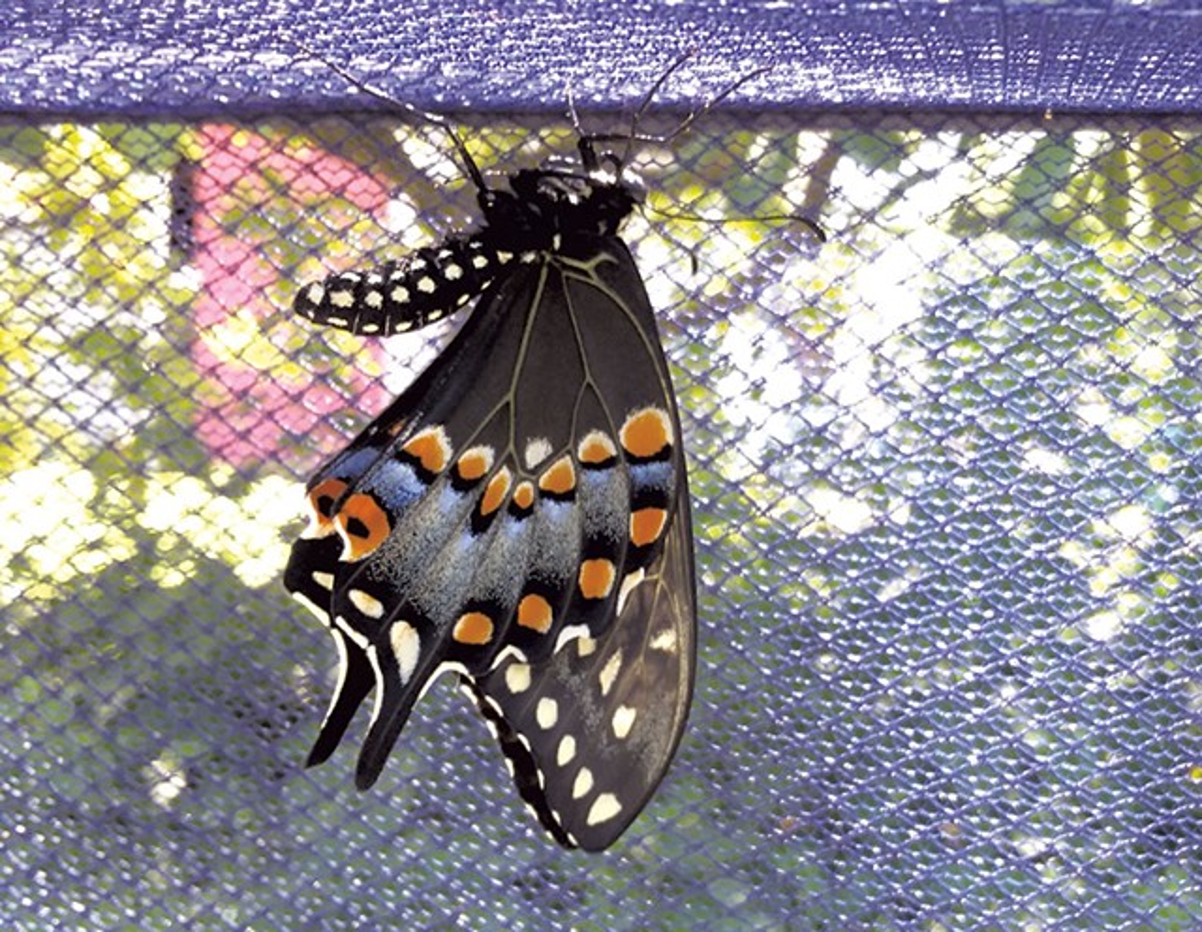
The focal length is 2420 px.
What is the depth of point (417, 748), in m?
0.21
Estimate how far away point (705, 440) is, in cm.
20.6
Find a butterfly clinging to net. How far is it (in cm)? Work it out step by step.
Pixel: (517, 498)
Edge pixels: (517, 171), (562, 842)
Size in the image = sqrt((562 - 517)^2 + (842 - 171)^2) = 673 px
True size ≈ 5.0 cm
Depth = focal length * true size / size in the image = 2420 * 5.0 / 673 = 18.0 cm
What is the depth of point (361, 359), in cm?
20.7
